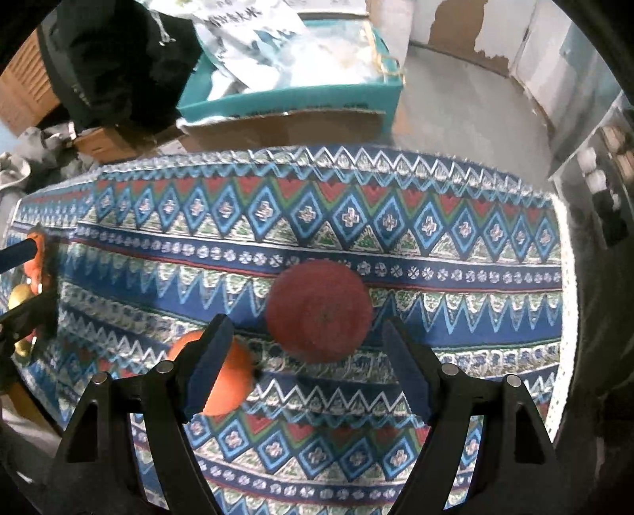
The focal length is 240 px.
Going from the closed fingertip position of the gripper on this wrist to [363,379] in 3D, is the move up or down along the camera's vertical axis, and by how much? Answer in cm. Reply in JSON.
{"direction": "down", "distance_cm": 6.2}

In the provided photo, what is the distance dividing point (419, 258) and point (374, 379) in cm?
10.6

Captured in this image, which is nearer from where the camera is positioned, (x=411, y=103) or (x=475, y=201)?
(x=475, y=201)

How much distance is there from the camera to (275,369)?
18.4cm

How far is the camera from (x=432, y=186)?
192mm

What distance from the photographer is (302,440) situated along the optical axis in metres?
0.16

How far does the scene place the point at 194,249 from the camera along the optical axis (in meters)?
0.21

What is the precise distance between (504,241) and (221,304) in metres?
0.27

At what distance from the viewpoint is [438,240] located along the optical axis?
19.1 cm

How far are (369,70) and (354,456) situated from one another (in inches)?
18.08

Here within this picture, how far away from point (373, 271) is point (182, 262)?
17.3 centimetres

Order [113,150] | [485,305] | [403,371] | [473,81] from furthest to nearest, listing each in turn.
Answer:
[473,81]
[113,150]
[485,305]
[403,371]

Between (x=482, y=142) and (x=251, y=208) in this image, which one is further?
(x=482, y=142)

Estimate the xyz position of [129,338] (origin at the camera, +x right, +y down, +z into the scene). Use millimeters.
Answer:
(-181, 84, 191)

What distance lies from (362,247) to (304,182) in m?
0.07

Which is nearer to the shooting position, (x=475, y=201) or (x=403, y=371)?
(x=403, y=371)

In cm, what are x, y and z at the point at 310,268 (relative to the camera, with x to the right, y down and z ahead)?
(0.2, 0.7, 14.7)

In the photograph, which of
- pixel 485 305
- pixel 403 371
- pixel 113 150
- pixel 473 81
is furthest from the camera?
pixel 473 81

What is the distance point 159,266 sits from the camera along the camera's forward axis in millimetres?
211

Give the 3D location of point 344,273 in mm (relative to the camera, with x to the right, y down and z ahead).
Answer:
(23, 10, 147)

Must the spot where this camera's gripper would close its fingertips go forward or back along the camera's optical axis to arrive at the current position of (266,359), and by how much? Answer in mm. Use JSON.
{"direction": "forward", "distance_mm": 57}

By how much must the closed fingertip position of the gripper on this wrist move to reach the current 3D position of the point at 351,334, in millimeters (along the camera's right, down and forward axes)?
(26, 10, 9)

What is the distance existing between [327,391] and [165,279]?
0.18 meters

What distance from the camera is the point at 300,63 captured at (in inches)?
11.70

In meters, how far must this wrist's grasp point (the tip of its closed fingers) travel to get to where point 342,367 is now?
0.08

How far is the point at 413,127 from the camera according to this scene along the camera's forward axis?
0.69 metres

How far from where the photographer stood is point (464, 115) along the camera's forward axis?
2.308 feet
